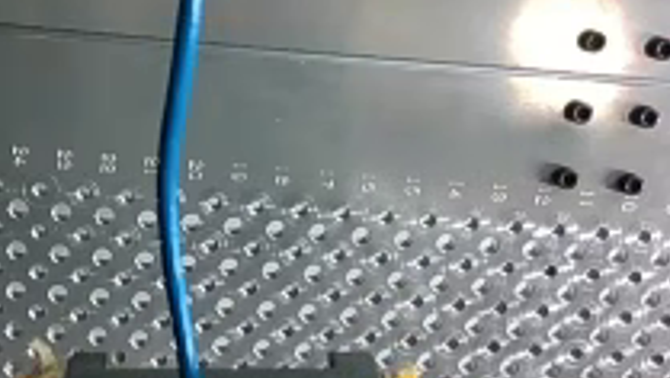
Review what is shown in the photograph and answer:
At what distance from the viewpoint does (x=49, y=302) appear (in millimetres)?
440

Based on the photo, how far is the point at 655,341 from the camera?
0.48 metres

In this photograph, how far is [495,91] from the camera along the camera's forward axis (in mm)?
447

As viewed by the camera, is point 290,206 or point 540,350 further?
point 540,350

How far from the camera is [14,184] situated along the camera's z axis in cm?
42.6

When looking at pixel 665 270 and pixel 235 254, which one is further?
pixel 665 270

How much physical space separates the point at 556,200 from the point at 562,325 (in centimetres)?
6.3

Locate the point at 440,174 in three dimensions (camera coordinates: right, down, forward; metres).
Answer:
(0.047, -0.006, 0.452)

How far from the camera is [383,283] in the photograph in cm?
46.0

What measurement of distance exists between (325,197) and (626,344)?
6.47 inches

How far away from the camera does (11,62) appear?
1.358 feet

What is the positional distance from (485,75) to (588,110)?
0.157 ft

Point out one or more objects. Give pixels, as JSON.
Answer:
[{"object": "thin blue cable", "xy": [171, 184]}]

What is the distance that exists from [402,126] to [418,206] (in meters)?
0.04

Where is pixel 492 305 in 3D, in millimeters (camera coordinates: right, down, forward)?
(74, 56, 470)

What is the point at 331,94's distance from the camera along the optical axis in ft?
1.43

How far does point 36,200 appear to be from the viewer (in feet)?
1.41
